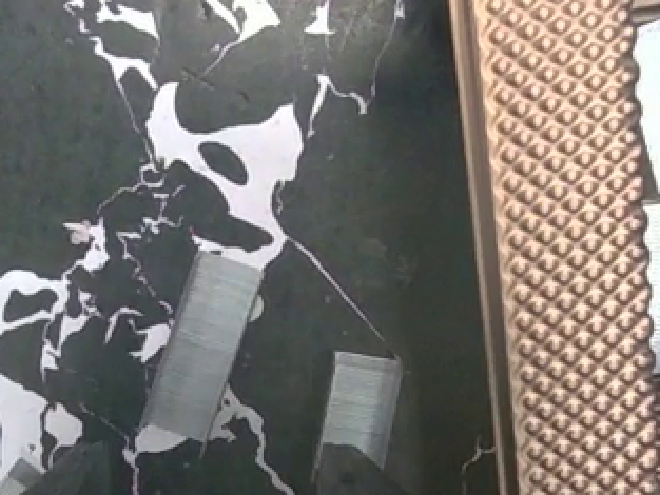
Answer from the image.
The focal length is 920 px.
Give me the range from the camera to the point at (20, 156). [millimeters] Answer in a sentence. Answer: Looking through the camera, the point at (20, 156) is about 162 mm away.
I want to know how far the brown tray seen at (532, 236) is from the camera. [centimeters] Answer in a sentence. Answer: From the lens, the brown tray seen at (532, 236) is about 11.7 cm away.
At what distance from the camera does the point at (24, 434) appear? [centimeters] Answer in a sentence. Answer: The point at (24, 434) lies at roughly 17.0 cm from the camera.
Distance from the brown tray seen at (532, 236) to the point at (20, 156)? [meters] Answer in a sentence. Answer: Measured point to point, the point at (20, 156) and the brown tray seen at (532, 236) are 0.093 m apart.
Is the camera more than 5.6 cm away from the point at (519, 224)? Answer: yes
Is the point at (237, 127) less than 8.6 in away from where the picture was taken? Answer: yes
